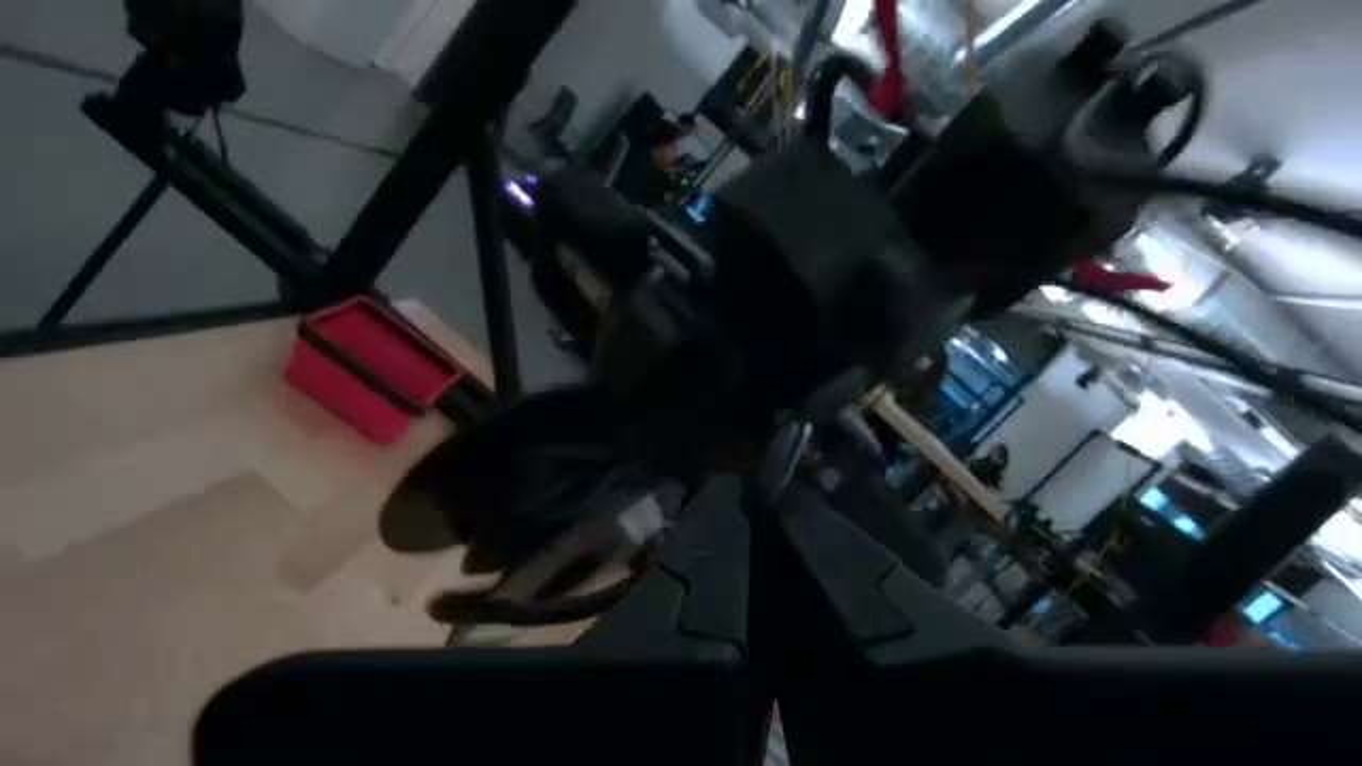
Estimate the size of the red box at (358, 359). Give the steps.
True size: about 10.8 cm
Edge pixels: (303, 322), (429, 406)
Apparent size = sqrt((429 - 303)^2 + (406 - 322)^2) = 151 px
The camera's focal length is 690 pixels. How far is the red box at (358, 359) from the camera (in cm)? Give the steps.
Distance = focal length * true size / apparent size = 690 * 10.8 / 151 = 49.4 cm
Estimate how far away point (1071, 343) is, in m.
4.624
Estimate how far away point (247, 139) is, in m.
2.799
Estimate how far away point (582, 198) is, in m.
0.245
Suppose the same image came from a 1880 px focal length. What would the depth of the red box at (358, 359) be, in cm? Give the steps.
Distance = focal length * true size / apparent size = 1880 * 10.8 / 151 = 134.5 cm
